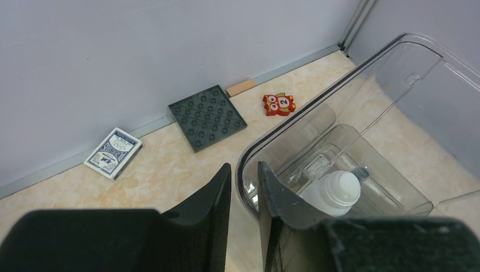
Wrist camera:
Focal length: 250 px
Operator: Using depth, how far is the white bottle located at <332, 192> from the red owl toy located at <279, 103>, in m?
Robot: 0.37 m
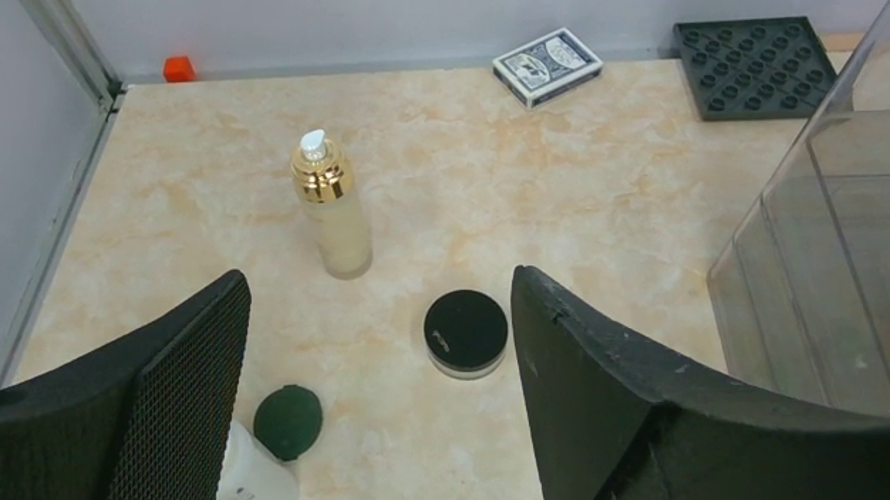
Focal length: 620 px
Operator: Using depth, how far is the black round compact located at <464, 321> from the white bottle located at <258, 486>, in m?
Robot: 0.19 m
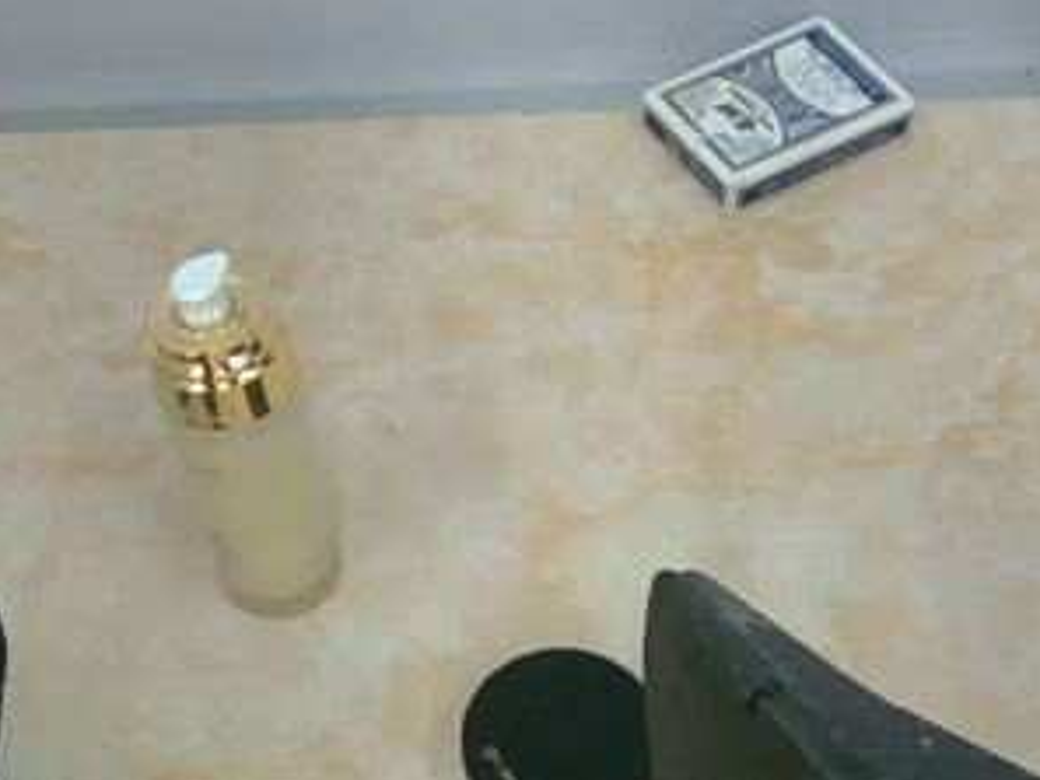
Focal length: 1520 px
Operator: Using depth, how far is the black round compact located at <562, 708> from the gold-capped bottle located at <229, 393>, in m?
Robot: 0.14 m
